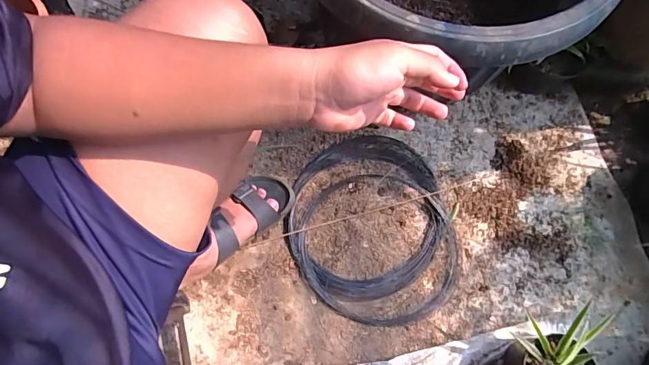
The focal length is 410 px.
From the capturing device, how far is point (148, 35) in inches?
13.22

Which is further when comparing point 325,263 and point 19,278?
point 325,263

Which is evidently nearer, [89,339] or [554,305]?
[89,339]

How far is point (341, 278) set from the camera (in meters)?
0.771

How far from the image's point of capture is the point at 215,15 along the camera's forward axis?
41.2cm

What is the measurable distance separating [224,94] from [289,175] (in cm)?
50.0

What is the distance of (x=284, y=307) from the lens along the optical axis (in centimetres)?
75.6

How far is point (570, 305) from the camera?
0.765 meters

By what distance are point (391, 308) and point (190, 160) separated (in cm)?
50.1

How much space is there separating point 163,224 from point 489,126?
696mm

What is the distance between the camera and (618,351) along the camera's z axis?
2.464 feet

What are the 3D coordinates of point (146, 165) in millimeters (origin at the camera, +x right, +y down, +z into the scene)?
(-172, -16, 400)

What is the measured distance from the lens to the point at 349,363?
2.386 feet

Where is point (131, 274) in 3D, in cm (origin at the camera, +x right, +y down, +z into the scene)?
(-19.9, 9.5, 42.8)

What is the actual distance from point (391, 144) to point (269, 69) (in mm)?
558

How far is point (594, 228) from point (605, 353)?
22.8 cm

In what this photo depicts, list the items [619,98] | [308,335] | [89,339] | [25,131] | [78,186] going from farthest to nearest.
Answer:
[619,98] > [308,335] > [78,186] > [25,131] > [89,339]

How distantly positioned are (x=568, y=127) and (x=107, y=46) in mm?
878

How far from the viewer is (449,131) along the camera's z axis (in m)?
0.867

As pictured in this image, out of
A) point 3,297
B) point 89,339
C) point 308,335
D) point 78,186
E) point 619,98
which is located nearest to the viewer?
point 3,297

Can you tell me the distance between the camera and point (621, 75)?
848 millimetres

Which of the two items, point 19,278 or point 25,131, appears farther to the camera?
point 25,131

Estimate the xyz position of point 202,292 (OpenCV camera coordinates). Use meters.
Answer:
(-0.222, 0.200, 0.755)
